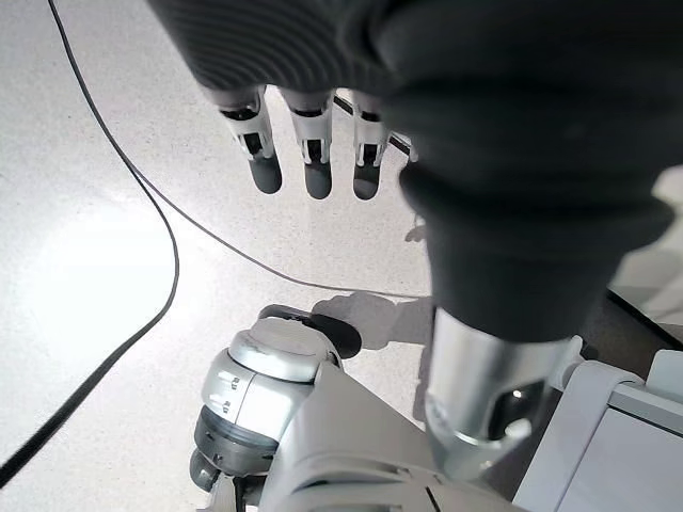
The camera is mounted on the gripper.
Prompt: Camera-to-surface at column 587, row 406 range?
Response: 51.2 cm

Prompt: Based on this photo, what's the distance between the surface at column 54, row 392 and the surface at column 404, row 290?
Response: 63.2 cm

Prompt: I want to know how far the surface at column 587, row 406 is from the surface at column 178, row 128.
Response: 82.4 cm

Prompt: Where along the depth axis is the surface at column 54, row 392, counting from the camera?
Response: 55.2 cm

